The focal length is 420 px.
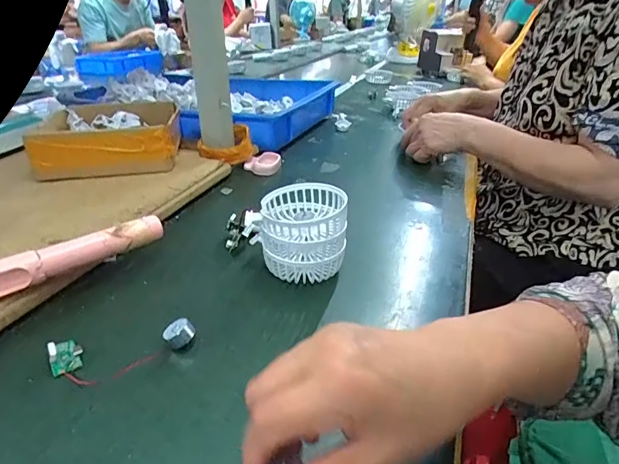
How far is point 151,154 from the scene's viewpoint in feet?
1.94

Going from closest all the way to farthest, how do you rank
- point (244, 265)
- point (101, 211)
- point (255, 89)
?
point (244, 265) < point (101, 211) < point (255, 89)

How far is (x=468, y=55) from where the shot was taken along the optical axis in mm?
1229

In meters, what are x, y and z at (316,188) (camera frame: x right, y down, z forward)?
(0.007, -0.048, 0.461)

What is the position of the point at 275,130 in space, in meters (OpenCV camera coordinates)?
(-0.057, -0.172, 0.719)

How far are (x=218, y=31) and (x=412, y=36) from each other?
93.0 centimetres

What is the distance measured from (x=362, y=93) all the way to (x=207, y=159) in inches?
23.11

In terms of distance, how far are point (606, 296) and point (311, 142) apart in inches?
22.79

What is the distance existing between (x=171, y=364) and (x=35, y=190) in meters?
0.36

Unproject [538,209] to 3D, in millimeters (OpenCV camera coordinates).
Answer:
(382, -37, 705)

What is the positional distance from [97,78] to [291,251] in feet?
4.44

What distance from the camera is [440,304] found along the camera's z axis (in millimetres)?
418

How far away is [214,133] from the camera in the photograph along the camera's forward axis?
67.1 cm

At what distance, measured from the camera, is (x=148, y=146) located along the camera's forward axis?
0.58 m

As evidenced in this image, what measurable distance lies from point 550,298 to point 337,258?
0.629ft

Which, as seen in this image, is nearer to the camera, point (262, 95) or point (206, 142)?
point (206, 142)

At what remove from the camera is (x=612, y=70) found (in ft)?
1.79

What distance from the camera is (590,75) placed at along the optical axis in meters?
0.58

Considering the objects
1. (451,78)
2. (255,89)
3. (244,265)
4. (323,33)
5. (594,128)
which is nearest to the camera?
(244,265)

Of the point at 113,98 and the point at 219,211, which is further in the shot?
the point at 113,98

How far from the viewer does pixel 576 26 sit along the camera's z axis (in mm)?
601

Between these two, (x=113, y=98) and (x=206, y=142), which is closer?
(x=206, y=142)

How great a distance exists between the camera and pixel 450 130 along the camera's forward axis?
68.0 cm
